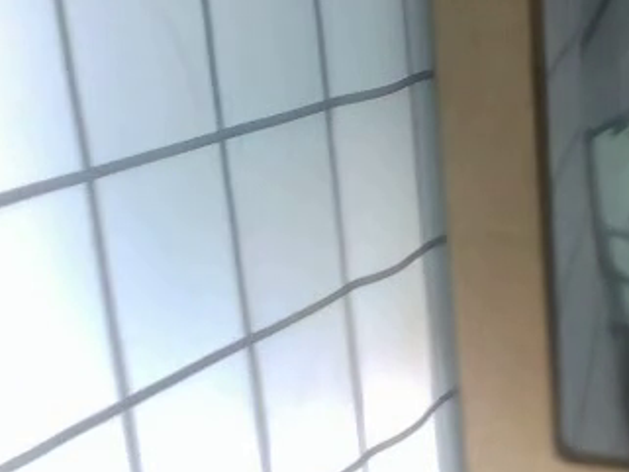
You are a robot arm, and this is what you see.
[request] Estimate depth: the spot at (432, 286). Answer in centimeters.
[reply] approximately 34.3 cm
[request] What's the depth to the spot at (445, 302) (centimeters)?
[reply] approximately 35.0 cm
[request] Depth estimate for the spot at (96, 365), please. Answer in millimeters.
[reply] approximately 241 mm
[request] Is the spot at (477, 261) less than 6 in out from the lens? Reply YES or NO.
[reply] NO
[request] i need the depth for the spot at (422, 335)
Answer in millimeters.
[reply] approximately 340 mm
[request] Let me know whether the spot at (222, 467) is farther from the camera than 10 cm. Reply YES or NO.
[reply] YES
